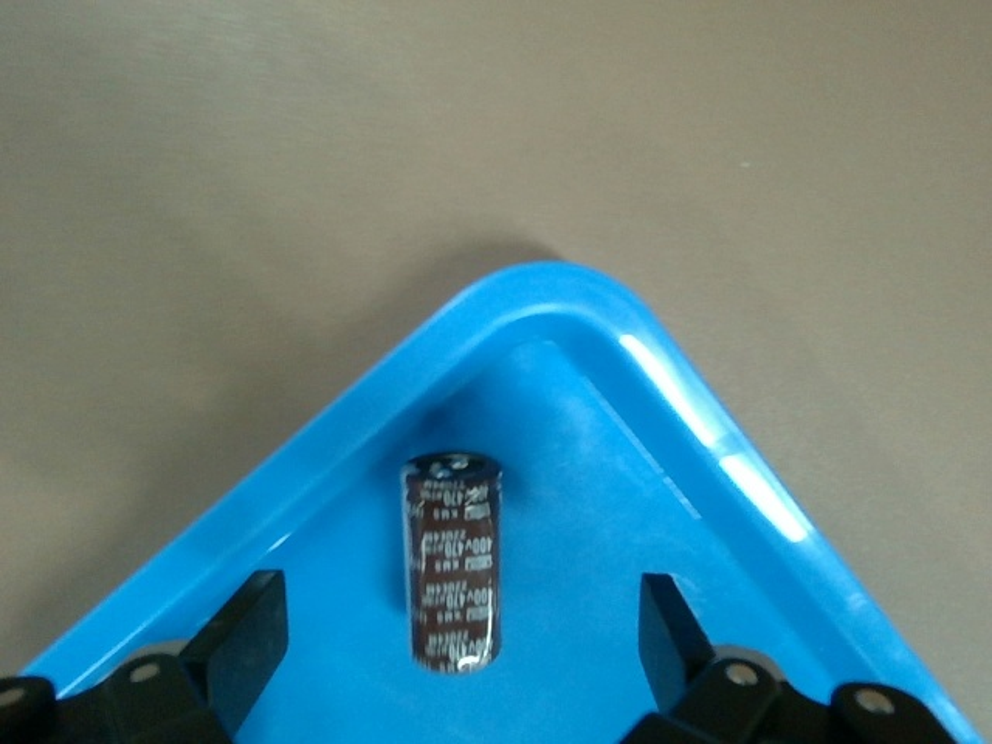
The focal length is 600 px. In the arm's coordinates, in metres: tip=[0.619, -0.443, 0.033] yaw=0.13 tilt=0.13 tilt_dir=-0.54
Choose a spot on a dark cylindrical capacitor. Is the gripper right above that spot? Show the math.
Dark cylindrical capacitor: at (454, 560)
Spot straight below the gripper: (462, 591)
Offset right in the picture: about -0.002 m
Offset up in the picture: about 0.010 m
Picture right, in the arm's axes = (cos(yaw), sin(yaw)) = (cos(0.13), sin(0.13)) = (0.992, 0.130)
Picture up, in the arm's axes = (-sin(yaw), cos(yaw)) = (-0.130, 0.992)
Move = offset right * picture right + offset up * picture up = -0.002 * (0.992, 0.130) + 0.010 * (-0.130, 0.992) = (-0.003, 0.010) m
Goal = tip + move = (0.619, -0.443) + (-0.003, 0.010) = (0.616, -0.433) m
Length of the move = sqrt((-0.003)^2 + 0.010^2) = 0.010 m
Lined up (within 0.02 m)? 0.010 < 0.02, so yes
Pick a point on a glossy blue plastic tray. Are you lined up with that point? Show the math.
Glossy blue plastic tray: at (729, 464)
Spot straight below the gripper: (462, 591)
Offset right in the picture: about 0.076 m
Offset up in the picture: about 0.035 m
Picture right, in the arm's axes = (cos(yaw), sin(yaw)) = (cos(0.13), sin(0.13)) = (0.992, 0.130)
Picture up, in the arm's axes = (-sin(yaw), cos(yaw)) = (-0.130, 0.992)
Move = offset right * picture right + offset up * picture up = 0.076 * (0.992, 0.130) + 0.035 * (-0.130, 0.992) = (0.071, 0.045) m
Goal = tip + move = (0.619, -0.443) + (0.071, 0.045) = (0.690, -0.398) m
Length of the move = sqrt(0.071^2 + 0.045^2) = 0.084 m
Lined up (within 0.02 m)? 0.084 >= 0.02, so no
